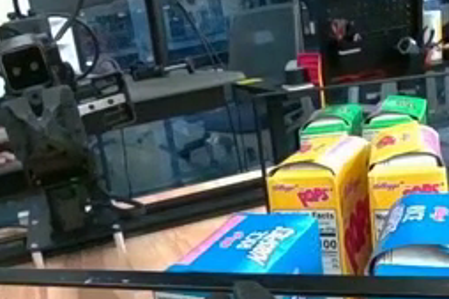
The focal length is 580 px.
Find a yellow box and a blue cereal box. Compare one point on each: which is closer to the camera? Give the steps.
Yellow box: at (407, 163), depth ≈ 29.3 cm
Blue cereal box: at (266, 243), depth ≈ 22.3 cm
Depths: 22.3 < 29.3
Closer: blue cereal box
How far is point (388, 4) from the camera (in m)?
2.474
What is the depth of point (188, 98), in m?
1.186
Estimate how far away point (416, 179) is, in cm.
29.0
